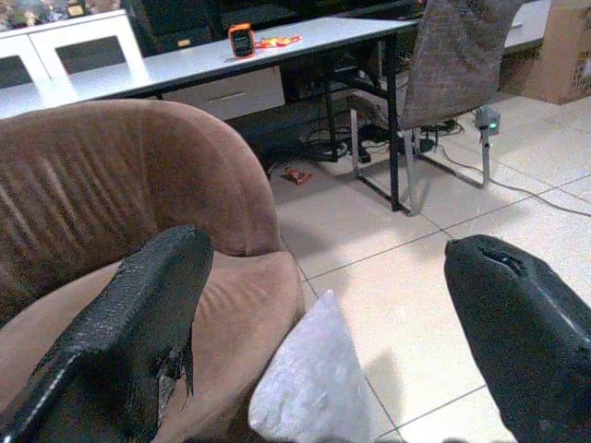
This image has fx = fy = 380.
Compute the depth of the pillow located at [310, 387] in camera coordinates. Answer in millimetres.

536

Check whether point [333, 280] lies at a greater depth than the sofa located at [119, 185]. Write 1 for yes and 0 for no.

1

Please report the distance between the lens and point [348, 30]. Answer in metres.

1.141

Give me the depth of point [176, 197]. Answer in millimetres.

831

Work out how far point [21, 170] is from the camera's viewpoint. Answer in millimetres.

778

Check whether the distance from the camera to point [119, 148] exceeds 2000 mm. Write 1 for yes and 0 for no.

0

